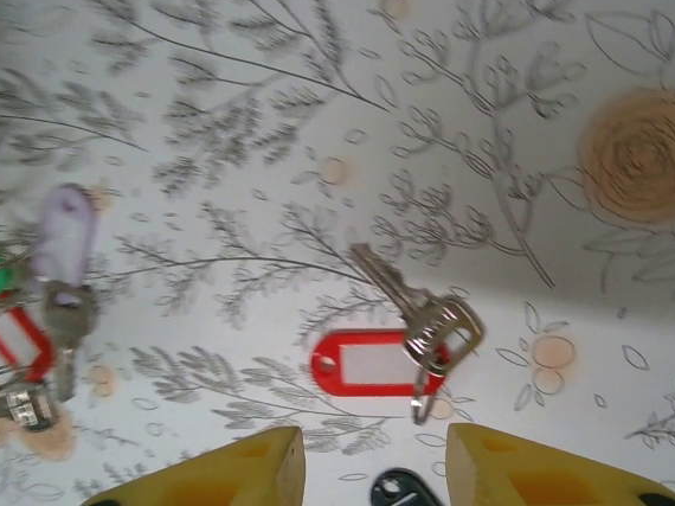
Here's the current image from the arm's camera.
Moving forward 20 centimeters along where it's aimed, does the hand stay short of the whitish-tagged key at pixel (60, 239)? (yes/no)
no

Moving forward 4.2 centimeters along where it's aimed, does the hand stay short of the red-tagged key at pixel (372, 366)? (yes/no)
yes

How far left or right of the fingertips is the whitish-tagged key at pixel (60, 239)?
0.126 meters left

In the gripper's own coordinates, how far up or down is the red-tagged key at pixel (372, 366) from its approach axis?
0.028 meters down

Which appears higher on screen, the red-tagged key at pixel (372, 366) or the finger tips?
the red-tagged key at pixel (372, 366)

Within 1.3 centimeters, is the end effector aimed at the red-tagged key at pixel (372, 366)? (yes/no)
no

